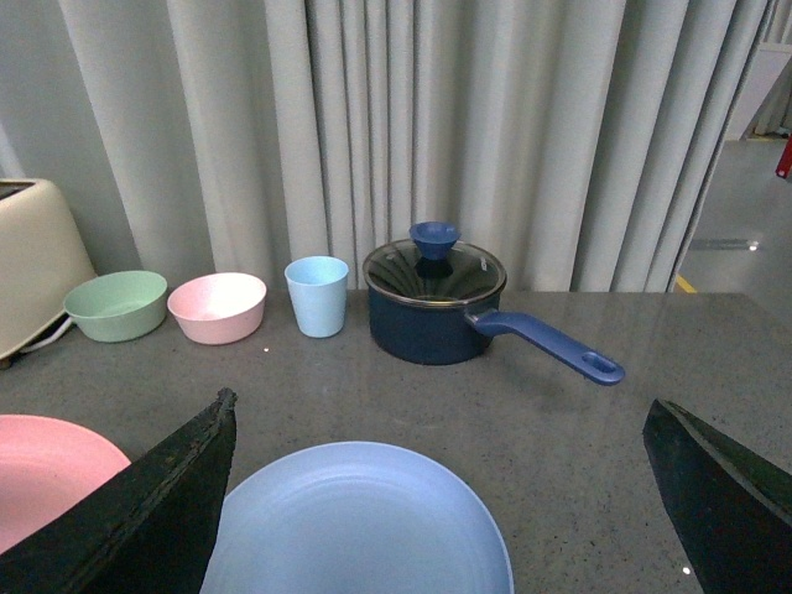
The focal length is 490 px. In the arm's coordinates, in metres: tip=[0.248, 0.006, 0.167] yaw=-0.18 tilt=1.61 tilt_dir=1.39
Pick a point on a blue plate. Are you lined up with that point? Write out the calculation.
Blue plate: at (360, 521)
Going straight down, the gripper lands: below the picture
Offset right in the picture ~ -0.044 m
Offset up in the picture ~ 0.186 m
Picture right, in the arm's axes = (cos(yaw), sin(yaw)) = (cos(-0.18), sin(-0.18)) = (0.984, -0.179)
Picture up, in the arm's axes = (-sin(yaw), cos(yaw)) = (0.179, 0.984)
Move = offset right * picture right + offset up * picture up = -0.044 * (0.984, -0.179) + 0.186 * (0.179, 0.984) = (-0.010, 0.191) m
Goal = tip + move = (0.248, 0.006) + (-0.010, 0.191) = (0.238, 0.197) m
Length of the move = sqrt((-0.010)**2 + 0.191**2) = 0.191 m
Lined up (within 0.02 m)? 0.191 >= 0.02, so no
